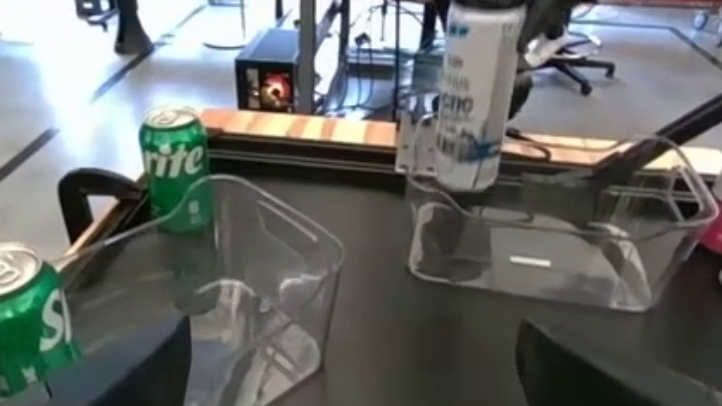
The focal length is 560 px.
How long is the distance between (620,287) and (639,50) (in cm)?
423.3

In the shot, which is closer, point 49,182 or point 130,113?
point 49,182

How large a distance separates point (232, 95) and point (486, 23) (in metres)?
2.88

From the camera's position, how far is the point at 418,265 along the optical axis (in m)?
0.53

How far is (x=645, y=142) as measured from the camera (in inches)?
24.51

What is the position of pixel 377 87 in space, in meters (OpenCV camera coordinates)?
(0.075, -0.599, 2.999)

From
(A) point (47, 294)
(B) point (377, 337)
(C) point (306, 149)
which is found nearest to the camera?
(A) point (47, 294)

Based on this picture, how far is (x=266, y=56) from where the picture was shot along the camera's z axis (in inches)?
87.89

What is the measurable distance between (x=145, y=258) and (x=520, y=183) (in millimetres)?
431

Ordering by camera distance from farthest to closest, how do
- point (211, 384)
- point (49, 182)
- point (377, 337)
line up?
point (49, 182), point (377, 337), point (211, 384)

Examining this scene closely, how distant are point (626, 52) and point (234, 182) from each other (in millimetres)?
4282

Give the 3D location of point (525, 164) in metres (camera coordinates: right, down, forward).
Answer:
(0.195, -0.044, 0.697)

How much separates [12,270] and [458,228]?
351 millimetres

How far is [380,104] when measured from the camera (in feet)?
9.31

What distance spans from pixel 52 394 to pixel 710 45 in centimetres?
513.4

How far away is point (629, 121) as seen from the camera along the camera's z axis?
3.15m

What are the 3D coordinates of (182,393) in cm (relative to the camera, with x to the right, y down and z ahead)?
(-3.3, 3.5, 9.7)

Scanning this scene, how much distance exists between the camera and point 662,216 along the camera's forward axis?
56.1 cm

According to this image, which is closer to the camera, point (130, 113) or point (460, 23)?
point (460, 23)

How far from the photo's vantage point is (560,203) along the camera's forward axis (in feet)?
2.20

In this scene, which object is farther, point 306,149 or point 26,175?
point 26,175

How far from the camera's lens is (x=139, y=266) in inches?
21.13

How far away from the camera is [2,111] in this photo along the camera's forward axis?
2876 millimetres
